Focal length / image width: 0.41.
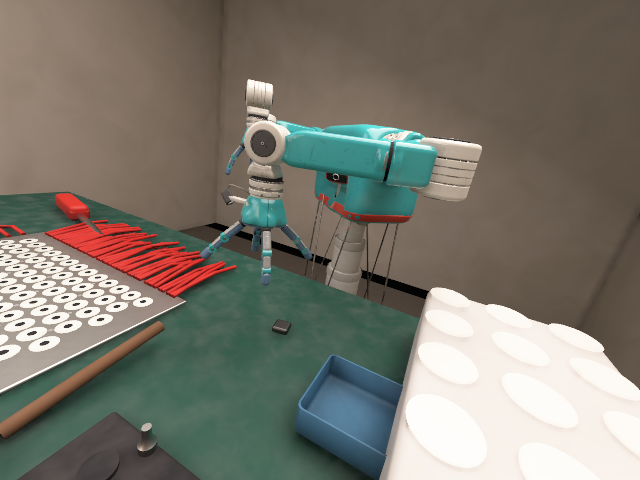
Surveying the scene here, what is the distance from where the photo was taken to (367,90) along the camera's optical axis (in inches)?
97.02

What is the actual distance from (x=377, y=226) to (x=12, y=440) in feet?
8.445

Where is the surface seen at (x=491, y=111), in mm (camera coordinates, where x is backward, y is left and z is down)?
(-2117, -1311, -983)

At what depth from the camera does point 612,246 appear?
6.525 ft

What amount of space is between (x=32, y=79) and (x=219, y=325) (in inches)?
94.50

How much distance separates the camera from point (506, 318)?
19.55 inches

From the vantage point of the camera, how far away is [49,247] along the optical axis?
744 mm

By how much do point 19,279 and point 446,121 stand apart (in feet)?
8.482

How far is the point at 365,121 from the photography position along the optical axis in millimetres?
2530

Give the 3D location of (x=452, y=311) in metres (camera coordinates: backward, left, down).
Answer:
(-0.493, -0.236, 0.127)

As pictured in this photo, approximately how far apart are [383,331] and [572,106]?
2.347 metres

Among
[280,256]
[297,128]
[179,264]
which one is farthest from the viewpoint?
[280,256]

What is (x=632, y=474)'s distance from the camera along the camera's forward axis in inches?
9.96

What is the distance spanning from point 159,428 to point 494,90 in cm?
267.4

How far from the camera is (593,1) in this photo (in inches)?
69.62

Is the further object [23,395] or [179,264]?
[179,264]

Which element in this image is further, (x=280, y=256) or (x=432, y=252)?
(x=280, y=256)

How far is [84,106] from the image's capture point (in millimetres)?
2075

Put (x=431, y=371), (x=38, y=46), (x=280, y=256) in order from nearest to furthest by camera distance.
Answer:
(x=431, y=371), (x=38, y=46), (x=280, y=256)

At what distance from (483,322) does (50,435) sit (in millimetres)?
625

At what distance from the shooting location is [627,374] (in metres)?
1.597

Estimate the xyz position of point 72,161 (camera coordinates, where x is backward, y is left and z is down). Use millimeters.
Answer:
(-2098, 1876, -595)

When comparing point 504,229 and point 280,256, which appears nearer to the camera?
point 504,229
